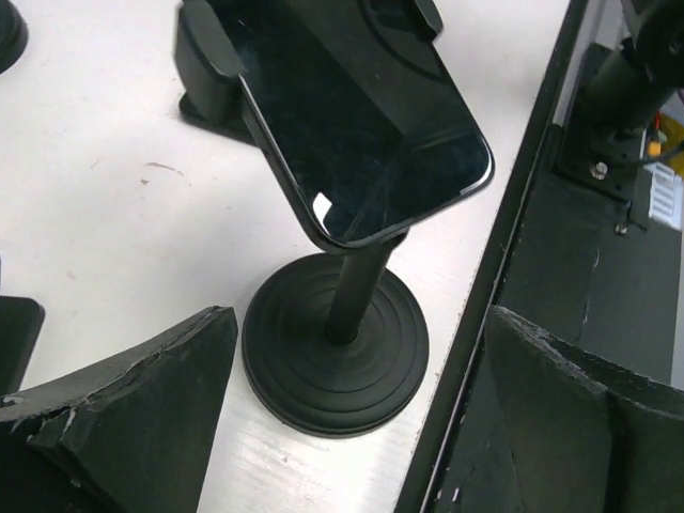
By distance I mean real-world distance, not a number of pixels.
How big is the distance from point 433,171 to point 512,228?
0.230m

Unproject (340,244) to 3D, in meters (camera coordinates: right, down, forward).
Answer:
(0.000, -0.003, 0.122)

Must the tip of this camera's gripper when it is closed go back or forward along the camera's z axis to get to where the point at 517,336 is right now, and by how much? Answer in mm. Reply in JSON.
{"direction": "back", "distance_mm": 32}

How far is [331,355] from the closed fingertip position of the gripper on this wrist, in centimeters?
12.2

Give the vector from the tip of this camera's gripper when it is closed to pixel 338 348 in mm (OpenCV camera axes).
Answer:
(-7, 33, 118)

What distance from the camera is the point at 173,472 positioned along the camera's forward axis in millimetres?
104

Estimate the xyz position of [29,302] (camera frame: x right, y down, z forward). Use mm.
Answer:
(-176, 26, 268)

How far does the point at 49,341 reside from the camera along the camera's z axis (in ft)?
0.863

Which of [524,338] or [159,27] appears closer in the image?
[524,338]

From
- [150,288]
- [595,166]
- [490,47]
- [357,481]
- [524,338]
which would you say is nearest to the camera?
[524,338]

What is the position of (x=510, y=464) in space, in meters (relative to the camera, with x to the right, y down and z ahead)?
(0.097, 0.119, 0.260)

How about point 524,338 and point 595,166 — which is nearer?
point 524,338

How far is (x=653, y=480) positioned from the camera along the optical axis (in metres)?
0.061

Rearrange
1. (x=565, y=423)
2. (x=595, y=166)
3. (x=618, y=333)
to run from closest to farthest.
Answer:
1. (x=565, y=423)
2. (x=618, y=333)
3. (x=595, y=166)

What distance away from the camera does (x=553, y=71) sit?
1.434ft

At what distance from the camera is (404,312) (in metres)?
0.286

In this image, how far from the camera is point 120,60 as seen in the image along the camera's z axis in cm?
37.0

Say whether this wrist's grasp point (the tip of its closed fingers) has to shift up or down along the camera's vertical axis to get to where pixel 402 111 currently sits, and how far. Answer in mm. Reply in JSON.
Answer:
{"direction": "up", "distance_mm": 64}

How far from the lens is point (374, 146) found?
133mm

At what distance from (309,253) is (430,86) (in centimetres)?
17.9

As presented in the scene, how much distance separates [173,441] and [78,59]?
0.364m

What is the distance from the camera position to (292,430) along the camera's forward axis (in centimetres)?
25.6

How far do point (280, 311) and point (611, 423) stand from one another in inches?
8.65

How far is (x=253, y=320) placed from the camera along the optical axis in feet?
0.897

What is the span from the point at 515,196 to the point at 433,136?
24.3 centimetres

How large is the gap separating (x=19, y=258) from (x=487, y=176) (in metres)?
0.278

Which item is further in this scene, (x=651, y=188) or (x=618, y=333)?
(x=651, y=188)
